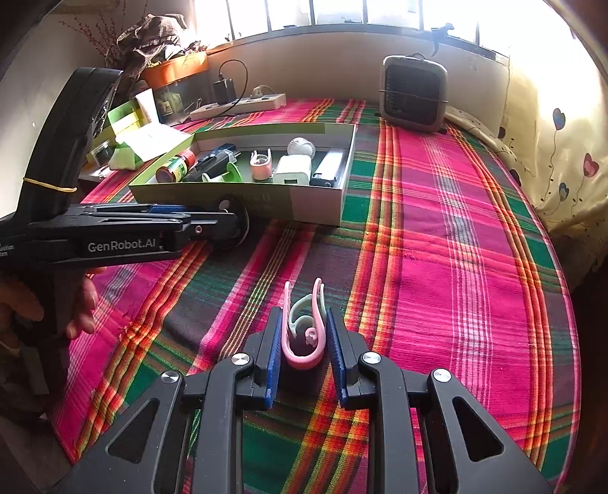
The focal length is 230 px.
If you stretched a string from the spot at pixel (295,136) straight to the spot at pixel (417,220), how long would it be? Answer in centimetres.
Around 18.7 centimetres, point to point.
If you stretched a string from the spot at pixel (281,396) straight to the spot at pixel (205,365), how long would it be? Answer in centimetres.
Around 4.9 centimetres, point to point.
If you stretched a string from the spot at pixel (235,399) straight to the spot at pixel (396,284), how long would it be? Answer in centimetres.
Around 12.0 centimetres, point to point.
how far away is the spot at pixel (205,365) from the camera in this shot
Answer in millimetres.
Close to 119 millimetres.
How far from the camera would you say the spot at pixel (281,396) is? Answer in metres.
Looks like 0.106 metres.
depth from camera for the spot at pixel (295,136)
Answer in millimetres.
The camera is 273 millimetres from the spot at pixel (295,136).
